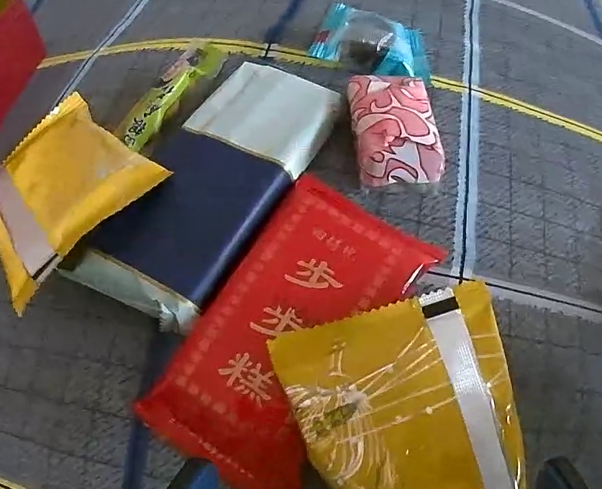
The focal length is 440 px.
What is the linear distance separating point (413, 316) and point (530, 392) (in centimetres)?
5.6

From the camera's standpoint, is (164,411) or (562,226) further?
(562,226)

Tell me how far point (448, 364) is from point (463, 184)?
0.283 ft

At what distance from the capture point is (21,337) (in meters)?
0.151

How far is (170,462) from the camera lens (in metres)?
0.129

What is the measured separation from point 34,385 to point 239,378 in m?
0.086

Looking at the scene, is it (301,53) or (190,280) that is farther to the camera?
(301,53)

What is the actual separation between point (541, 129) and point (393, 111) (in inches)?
3.56

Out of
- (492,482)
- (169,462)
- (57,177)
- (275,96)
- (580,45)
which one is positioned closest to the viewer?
(492,482)

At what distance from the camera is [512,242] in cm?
16.6

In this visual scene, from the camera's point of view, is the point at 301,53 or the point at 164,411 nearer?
the point at 164,411

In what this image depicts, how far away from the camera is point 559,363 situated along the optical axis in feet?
0.466

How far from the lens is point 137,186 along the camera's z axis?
152 mm

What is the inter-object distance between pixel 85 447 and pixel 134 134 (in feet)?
0.410

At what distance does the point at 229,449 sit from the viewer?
0.408 feet

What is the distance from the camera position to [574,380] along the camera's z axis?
0.139 metres

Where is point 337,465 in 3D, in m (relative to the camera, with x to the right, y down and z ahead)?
(0.009, 0.060, 0.110)

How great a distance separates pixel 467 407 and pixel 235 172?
4.48 inches

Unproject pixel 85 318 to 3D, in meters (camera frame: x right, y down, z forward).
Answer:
(-0.083, 0.024, 0.153)

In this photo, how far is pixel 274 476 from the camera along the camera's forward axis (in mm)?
121

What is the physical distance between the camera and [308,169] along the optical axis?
18.0 cm

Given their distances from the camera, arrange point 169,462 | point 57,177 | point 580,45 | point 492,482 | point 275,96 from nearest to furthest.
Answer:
point 492,482
point 169,462
point 57,177
point 275,96
point 580,45

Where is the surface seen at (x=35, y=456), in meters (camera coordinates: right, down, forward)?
(-0.103, 0.070, 0.130)
